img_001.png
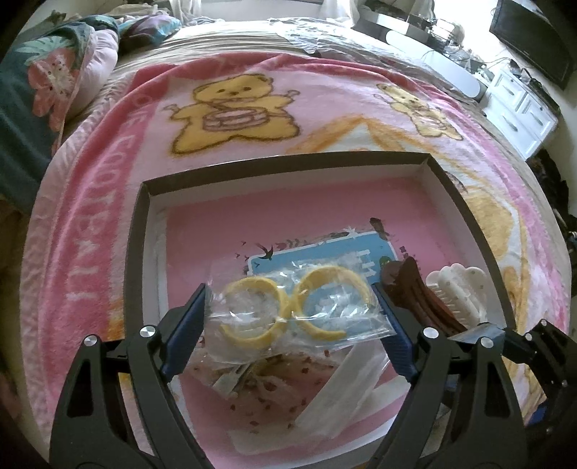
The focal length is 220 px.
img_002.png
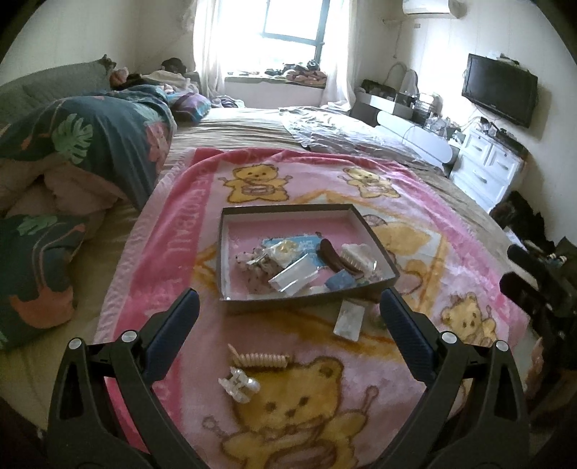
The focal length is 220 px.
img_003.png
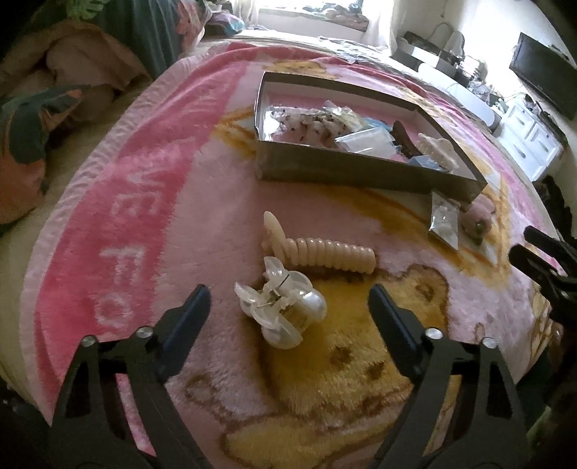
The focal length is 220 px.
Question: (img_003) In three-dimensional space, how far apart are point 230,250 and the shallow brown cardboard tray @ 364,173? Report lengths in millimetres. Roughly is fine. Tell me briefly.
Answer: That's roughly 133 mm.

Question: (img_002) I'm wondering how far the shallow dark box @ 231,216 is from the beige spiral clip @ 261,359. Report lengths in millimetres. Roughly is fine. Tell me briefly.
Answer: Estimated: 301 mm.

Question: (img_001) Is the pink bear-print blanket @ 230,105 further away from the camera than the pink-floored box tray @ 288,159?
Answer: yep

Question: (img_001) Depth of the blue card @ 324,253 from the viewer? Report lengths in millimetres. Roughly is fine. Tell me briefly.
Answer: Approximately 173 mm.

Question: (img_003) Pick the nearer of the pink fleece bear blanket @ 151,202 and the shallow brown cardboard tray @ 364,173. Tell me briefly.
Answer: The pink fleece bear blanket is closer.

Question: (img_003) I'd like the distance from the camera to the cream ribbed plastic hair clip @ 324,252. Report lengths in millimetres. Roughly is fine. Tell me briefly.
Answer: Approximately 135 mm.

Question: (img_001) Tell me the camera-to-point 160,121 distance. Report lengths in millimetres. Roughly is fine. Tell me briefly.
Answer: Looks like 249 mm.

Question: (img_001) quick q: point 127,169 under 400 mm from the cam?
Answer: yep

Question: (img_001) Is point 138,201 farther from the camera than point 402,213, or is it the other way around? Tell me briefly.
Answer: Point 402,213 is further away.

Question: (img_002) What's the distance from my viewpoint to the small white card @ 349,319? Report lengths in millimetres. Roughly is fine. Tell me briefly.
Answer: Depth: 306 mm.

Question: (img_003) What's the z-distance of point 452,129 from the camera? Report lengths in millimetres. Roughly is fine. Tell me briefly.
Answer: Point 452,129 sits about 422 mm away.

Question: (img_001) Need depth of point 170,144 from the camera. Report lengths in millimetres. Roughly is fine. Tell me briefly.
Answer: Roughly 226 mm.

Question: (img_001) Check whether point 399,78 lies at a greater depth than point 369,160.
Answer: yep

